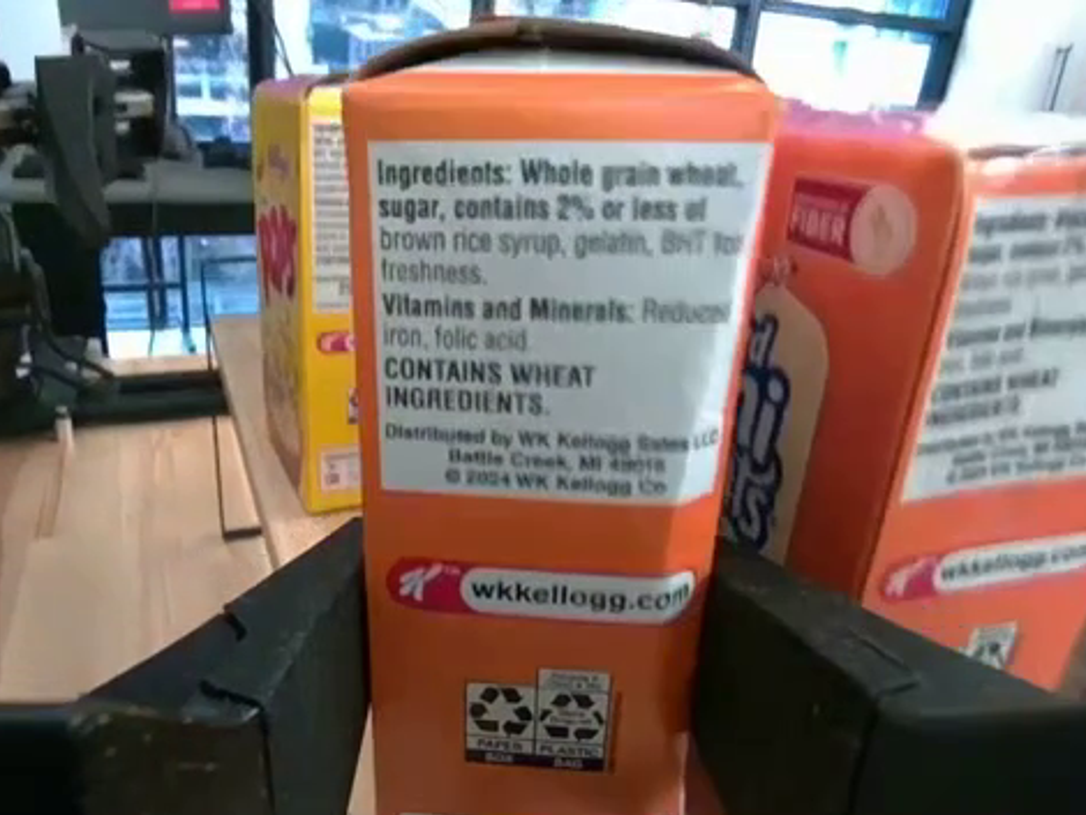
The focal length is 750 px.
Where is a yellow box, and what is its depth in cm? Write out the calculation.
Location: (299, 181)
Edges: (296, 80), (314, 511)
Size in pixels = sqrt((314 - 296)**2 + (511 - 80)**2) = 431 px
Physical size ~ 12.3 cm
Distance = focal length * physical size / size in pixels = 750 * 12.3 / 431 = 21.4 cm
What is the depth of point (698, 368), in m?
0.073
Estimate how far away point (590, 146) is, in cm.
6.7
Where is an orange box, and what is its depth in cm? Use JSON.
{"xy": [562, 197], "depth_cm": 6.8}
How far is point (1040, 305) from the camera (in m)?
0.085
